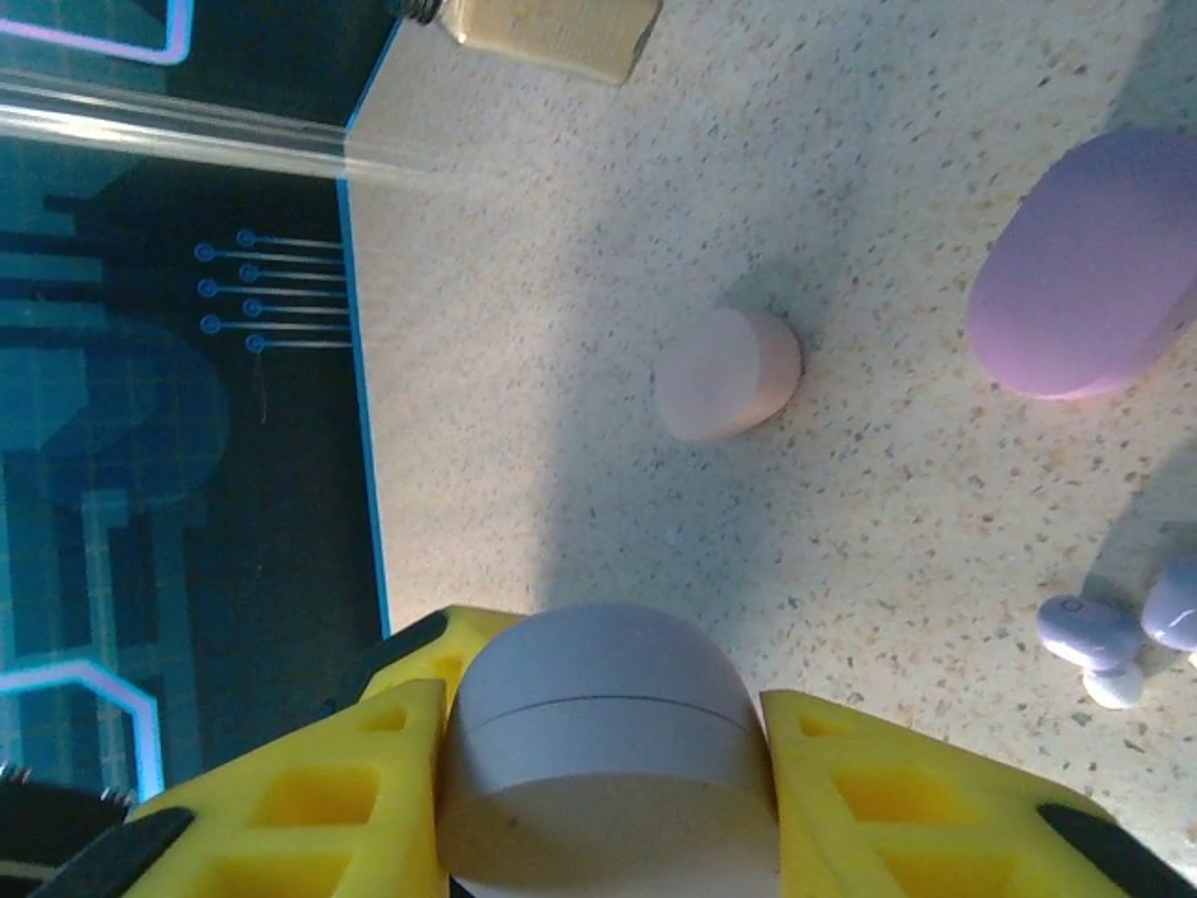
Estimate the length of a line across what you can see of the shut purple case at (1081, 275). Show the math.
True size ≈ 5.4 cm
Opposite edges: (1081, 144), (1081, 395)
Size in pixels = 395 - 144 = 251 px
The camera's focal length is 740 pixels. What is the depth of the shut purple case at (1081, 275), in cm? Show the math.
Depth = focal length · true size / size in pixels = 740 · 5.4 / 251 = 15.9 cm
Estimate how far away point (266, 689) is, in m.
0.697
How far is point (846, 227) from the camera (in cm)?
23.6
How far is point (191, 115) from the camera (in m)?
0.705
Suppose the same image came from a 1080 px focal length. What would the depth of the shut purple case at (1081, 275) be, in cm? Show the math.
Depth = focal length · true size / size in pixels = 1080 · 5.4 / 251 = 23.2 cm
